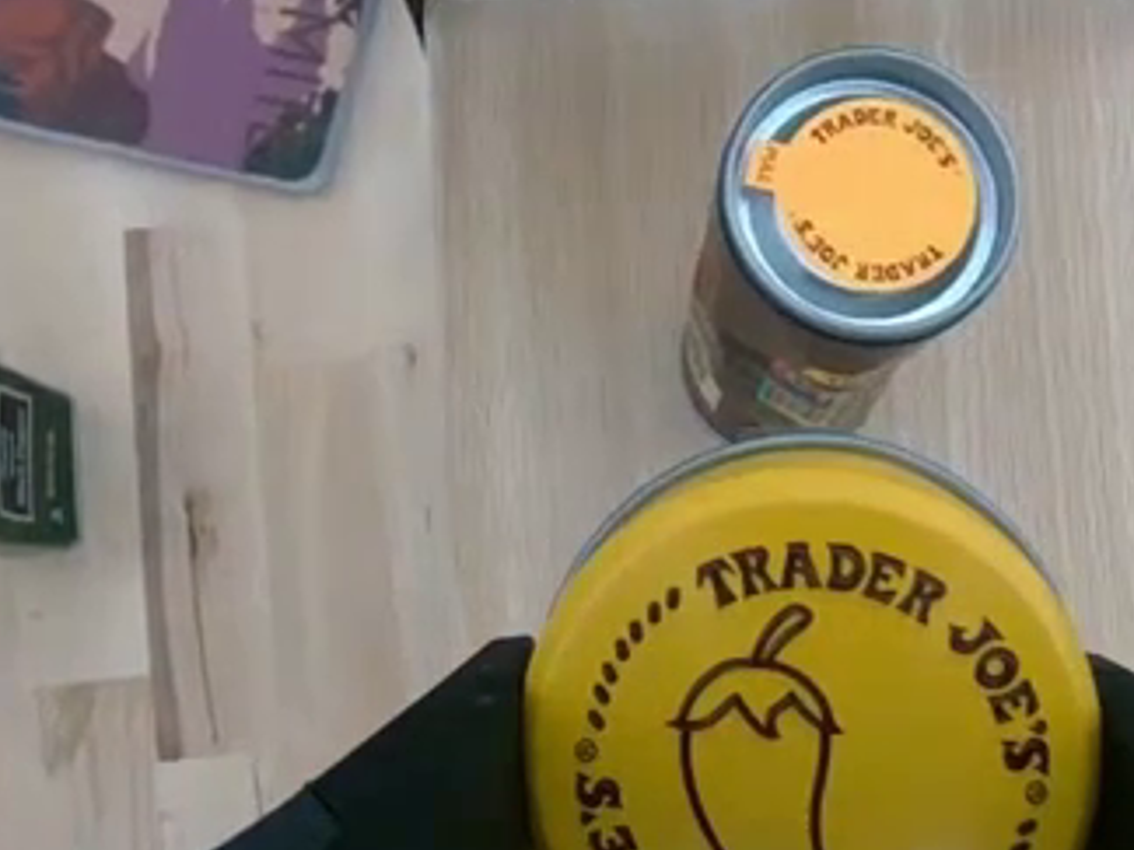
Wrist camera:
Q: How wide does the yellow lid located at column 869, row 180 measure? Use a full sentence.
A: To fit around the yellow lid located at column 869, row 180, the fingers should spread 1.3in.
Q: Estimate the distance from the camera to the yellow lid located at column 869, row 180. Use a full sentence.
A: The camera depth at the yellow lid located at column 869, row 180 is 7.1in.
